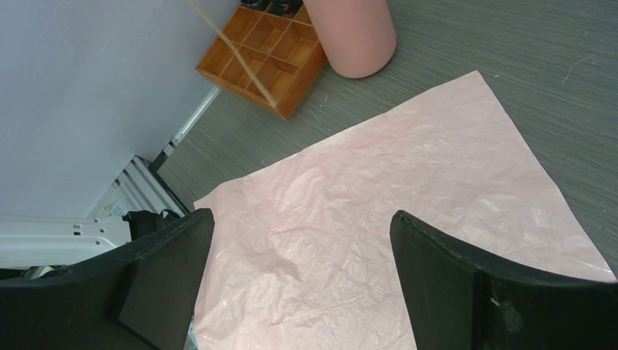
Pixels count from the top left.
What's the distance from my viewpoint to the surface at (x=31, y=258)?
0.369m.
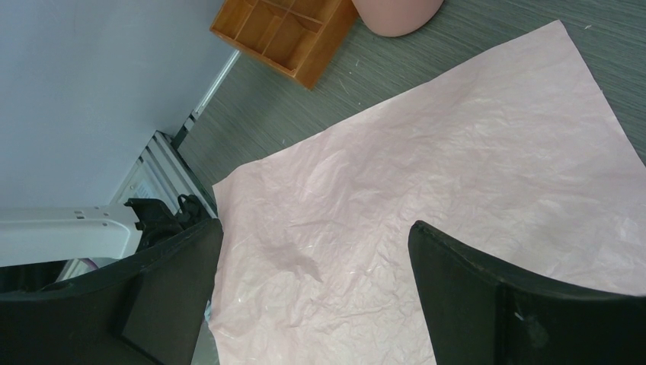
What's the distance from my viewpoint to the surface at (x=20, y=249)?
0.353m.
